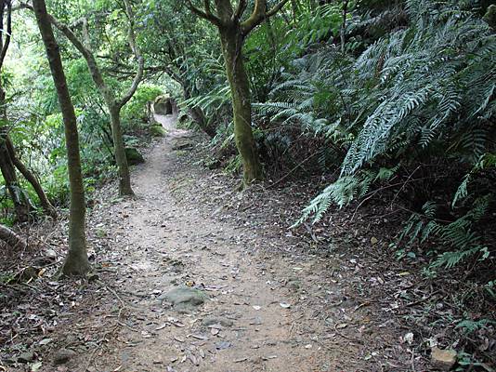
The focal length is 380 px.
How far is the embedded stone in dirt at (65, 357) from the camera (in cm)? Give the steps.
Opposite edges: (52, 358), (75, 353)
Physical size ≈ 18.4 cm
Size in pixels = √((75 − 52)² + (358 − 353)²) = 24 px
Distance = focal length × physical size / size in pixels = 380 × 18.4 / 24 = 291.3 cm
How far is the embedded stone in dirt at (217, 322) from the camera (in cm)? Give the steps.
Opposite edges: (202, 321), (233, 322)
Physical size ≈ 29.4 cm
Size in pixels = √((233 − 202)² + (322 − 321)²) = 31 px
Distance = focal length × physical size / size in pixels = 380 × 29.4 / 31 = 360.4 cm
